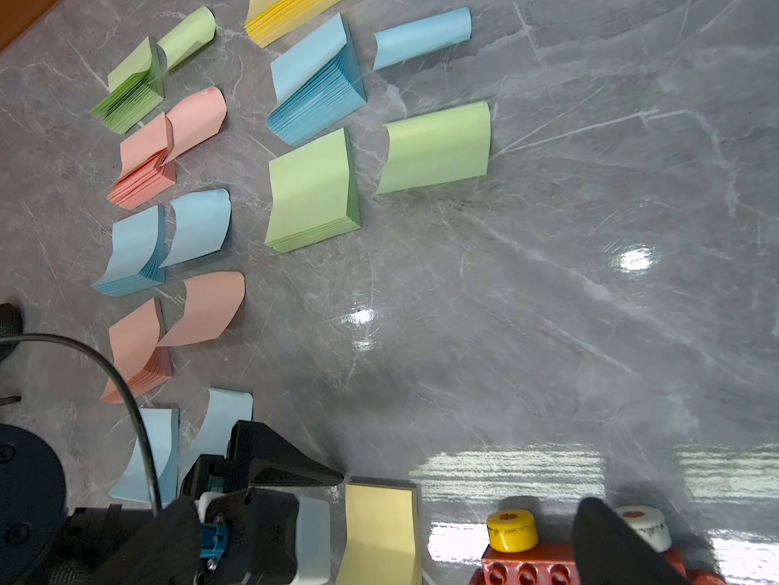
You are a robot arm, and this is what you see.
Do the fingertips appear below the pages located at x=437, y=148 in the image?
Yes.

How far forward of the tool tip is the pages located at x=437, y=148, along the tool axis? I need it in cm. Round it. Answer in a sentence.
The approach depth from the fingertips to the pages located at x=437, y=148 is about 24 centimeters.

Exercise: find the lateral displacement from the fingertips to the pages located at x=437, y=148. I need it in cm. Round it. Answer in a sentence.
The sideways correction needed to align the end effector with the pages located at x=437, y=148 is 3 centimeters right.

